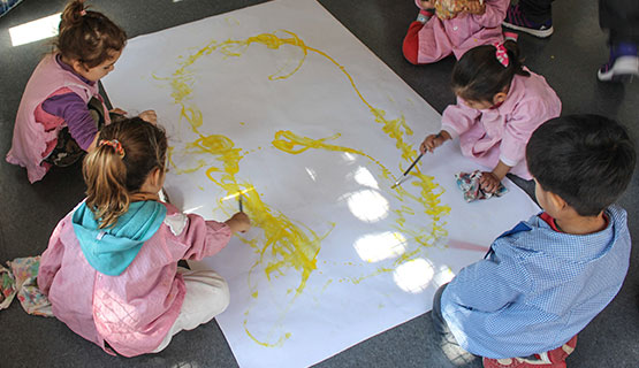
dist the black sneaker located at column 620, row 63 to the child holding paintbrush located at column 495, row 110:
60 cm
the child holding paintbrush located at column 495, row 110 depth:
249 cm
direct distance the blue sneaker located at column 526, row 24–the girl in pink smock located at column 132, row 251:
195 cm
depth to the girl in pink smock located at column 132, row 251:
201 cm
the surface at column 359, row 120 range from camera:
274 cm
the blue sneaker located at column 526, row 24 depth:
316 cm
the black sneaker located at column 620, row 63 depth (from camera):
276 cm
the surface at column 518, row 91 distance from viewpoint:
242 cm
